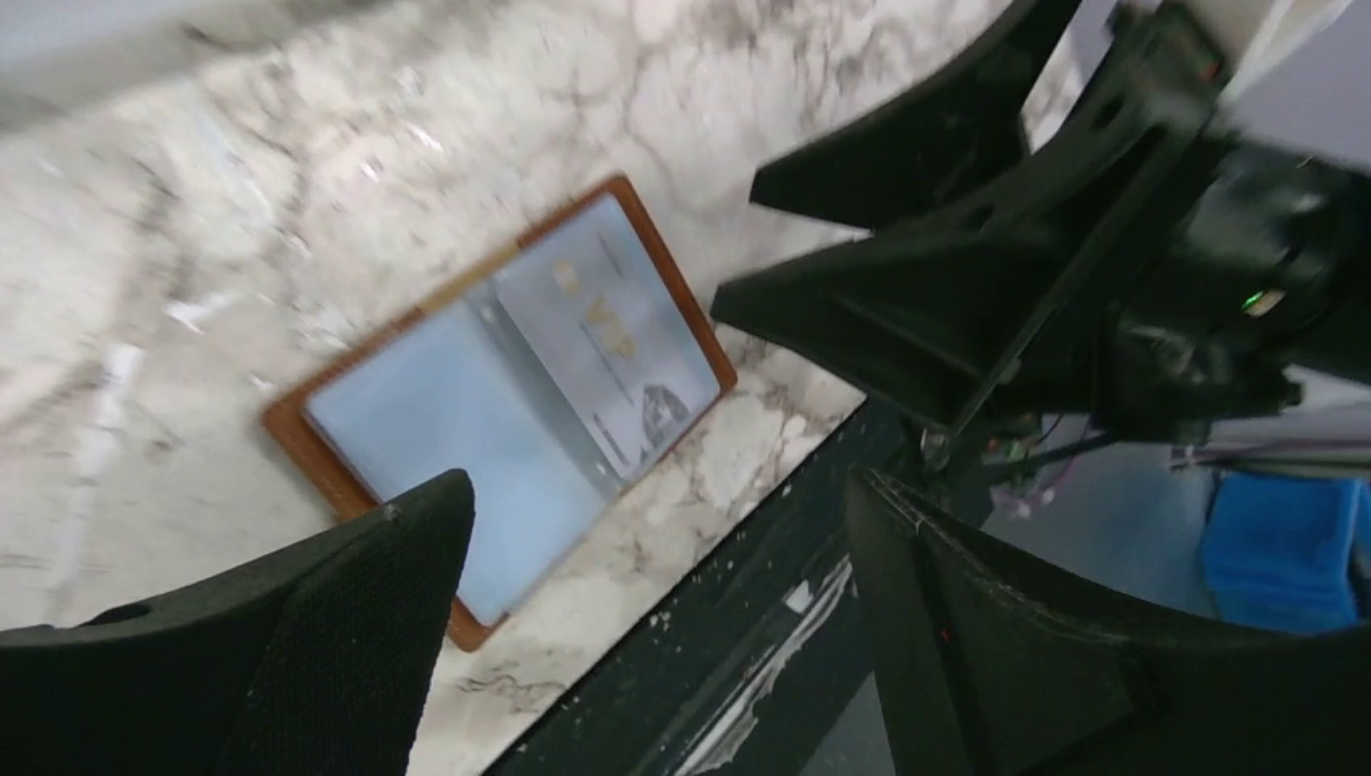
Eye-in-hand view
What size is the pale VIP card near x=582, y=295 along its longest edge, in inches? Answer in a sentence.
The longest measurement of the pale VIP card near x=582, y=295 is around 3.7 inches.
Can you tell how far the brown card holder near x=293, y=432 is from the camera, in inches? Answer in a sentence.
The brown card holder near x=293, y=432 sits 7.9 inches from the camera.
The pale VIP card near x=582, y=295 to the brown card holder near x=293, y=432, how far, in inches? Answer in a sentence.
The real-world distance between the pale VIP card near x=582, y=295 and the brown card holder near x=293, y=432 is approximately 4.2 inches.
